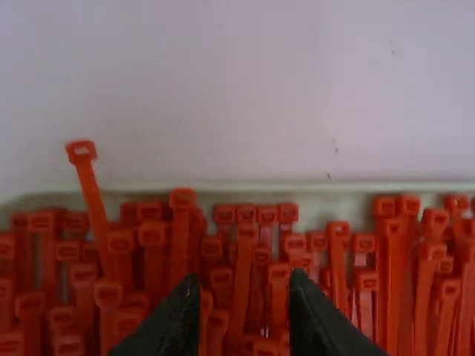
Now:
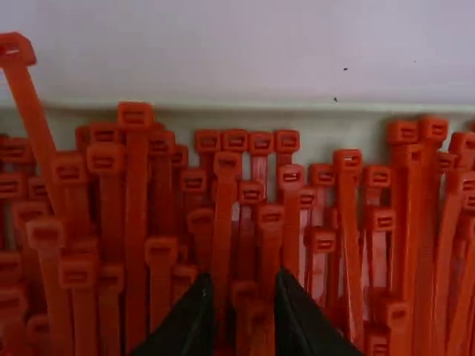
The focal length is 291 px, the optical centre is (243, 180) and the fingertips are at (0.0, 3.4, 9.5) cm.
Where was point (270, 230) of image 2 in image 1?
[277, 284]
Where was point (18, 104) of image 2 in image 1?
[83, 191]
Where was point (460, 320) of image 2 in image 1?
out of view
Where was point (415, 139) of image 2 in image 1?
[393, 213]
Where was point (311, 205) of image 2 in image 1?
[308, 267]
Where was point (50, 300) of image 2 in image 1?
[105, 345]
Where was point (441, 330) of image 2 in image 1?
out of view
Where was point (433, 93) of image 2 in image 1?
[410, 170]
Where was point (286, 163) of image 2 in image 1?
[288, 232]
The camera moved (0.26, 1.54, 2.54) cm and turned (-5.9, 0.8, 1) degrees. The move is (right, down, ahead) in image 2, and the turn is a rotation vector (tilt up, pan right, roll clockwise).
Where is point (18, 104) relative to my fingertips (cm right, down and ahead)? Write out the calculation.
Same point in image 1: (83, 191)
Lens distortion: small
With the camera's turn undone = (83, 191) rotated by (5.9, -0.8, -1) degrees = (77, 164)
Shift in y = 164 - 104 = 60 px
Pixels from centre = 164 - 180 = -16 px
Depth = (focal length × move down - pixels from centre × move ahead) / shift = (291 × 1.54 - (-16) × 2.54) / 60 = (448.14 - (-40.64)) / 60 = 488.78 / 60 = 8.1 cm
Right of the camera = (x - centre x) × depth / focal length = (18 - 243) × 8.1 / 291 = -6.3 cm
Down from the camera = (y - centre y) × depth / focal length = (104 - 180) × 8.1 / 291 = -2.1 cm
Offset = (right, down, depth) - fingertips = (-6.3, -2.1, 8.1) - (0.0, 3.4, 9.5) = (-6.3, -5.5, -1.4) cm
Would the fingertips close on that exact spot? no
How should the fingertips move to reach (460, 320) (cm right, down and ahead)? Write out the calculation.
Same point in image 1: out of view, so can't triangulate
Estimated depth ≈ 10.9 cm
Right of the camera = (x - centre x) × depth / focal length = (460 - 243) × 10.9 / 291 = 8.1 cm
Down from the camera = (y - centre y) × depth / focal length = (320 - 180) × 10.9 / 291 = 5.2 cm
Offset = (right, down, depth) - fingertips = (8.1, 5.2, 10.9) - (0.0, 3.4, 9.5) = (8.1, 1.8, 1.4) cm
Would the fingertips close on that exact spot? no
